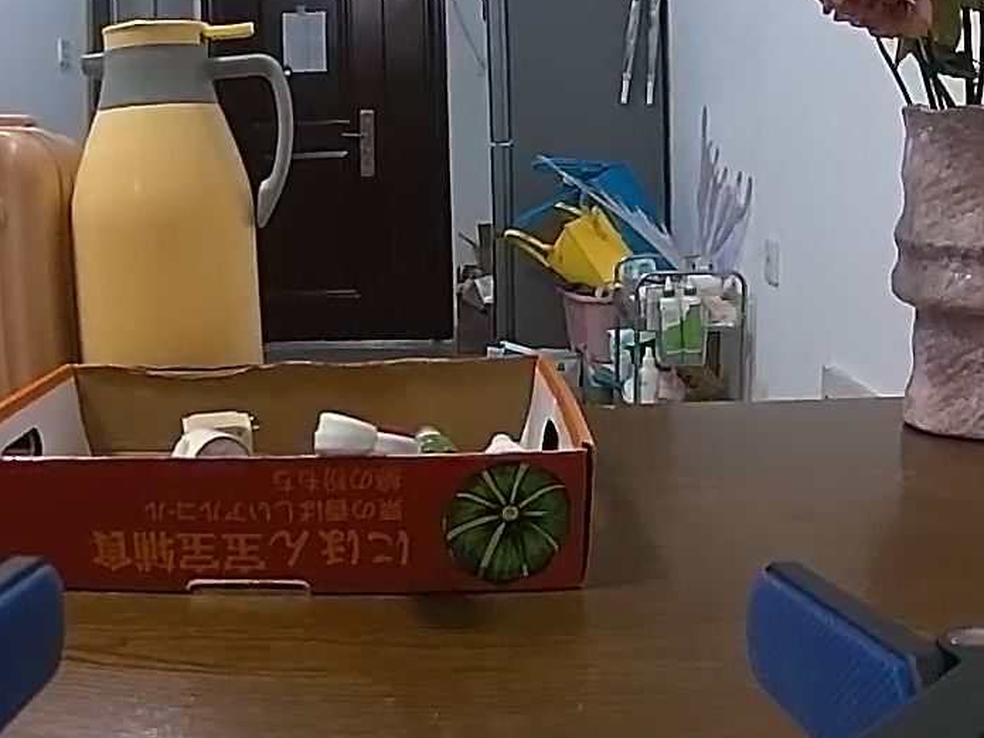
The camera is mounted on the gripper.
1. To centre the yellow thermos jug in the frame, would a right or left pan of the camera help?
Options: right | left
left
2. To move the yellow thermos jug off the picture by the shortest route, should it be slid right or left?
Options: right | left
left
